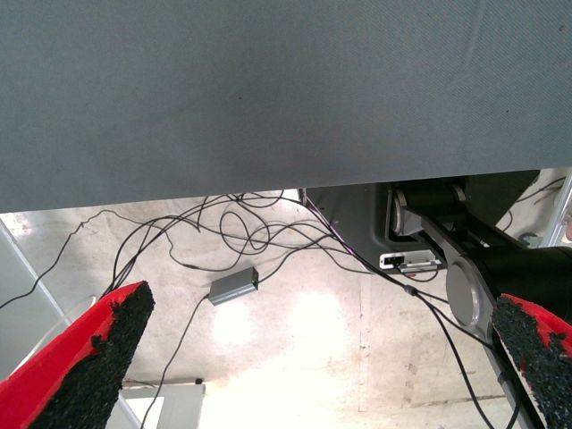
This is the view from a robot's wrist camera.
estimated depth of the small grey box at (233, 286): 149 cm
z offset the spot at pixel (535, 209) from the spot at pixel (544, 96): 119 cm
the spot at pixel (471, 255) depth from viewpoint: 55 cm
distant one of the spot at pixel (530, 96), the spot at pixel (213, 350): the spot at pixel (213, 350)
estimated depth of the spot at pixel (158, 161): 22 cm
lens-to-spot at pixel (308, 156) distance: 22 cm
